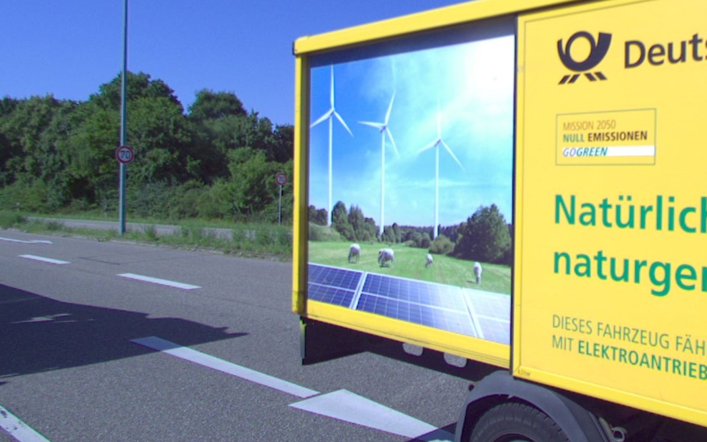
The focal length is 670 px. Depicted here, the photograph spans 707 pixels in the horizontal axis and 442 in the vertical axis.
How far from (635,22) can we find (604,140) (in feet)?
1.34

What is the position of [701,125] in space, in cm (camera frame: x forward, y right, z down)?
(201, 112, -29)

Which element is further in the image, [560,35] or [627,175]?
[560,35]

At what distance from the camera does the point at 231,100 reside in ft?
238

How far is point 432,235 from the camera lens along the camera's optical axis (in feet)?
9.78

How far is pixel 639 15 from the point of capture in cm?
213

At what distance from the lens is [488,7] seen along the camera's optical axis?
8.56 ft

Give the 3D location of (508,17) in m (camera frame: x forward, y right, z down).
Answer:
(2.64, 0.63, -0.81)

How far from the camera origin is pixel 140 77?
62.6 m

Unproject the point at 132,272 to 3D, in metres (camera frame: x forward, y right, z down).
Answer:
(13.82, -4.16, 0.94)

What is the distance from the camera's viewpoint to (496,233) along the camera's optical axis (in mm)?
2682

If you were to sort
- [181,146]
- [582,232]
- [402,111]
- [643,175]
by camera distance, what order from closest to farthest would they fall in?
[643,175]
[582,232]
[402,111]
[181,146]

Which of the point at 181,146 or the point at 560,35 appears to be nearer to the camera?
the point at 560,35

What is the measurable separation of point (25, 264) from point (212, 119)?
57.0m

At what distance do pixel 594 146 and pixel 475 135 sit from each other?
608 millimetres

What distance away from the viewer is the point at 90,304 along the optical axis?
10019 millimetres

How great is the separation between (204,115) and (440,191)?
232 ft

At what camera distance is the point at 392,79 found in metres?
3.16

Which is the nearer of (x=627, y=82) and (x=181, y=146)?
(x=627, y=82)

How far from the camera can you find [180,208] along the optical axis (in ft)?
156

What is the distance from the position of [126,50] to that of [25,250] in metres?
7.35

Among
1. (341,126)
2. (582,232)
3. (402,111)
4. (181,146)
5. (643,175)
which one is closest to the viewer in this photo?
(643,175)

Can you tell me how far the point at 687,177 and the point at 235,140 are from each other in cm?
6467
